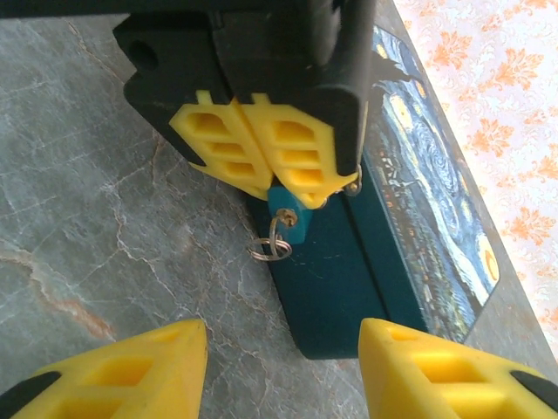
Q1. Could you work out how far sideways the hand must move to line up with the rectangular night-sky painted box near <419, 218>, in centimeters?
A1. right: 6.3 cm

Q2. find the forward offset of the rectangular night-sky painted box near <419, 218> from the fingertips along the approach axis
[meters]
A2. 0.070 m

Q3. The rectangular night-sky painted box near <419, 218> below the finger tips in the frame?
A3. no

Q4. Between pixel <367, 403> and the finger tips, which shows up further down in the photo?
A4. pixel <367, 403>

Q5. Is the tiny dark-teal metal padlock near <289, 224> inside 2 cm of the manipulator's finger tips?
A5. no

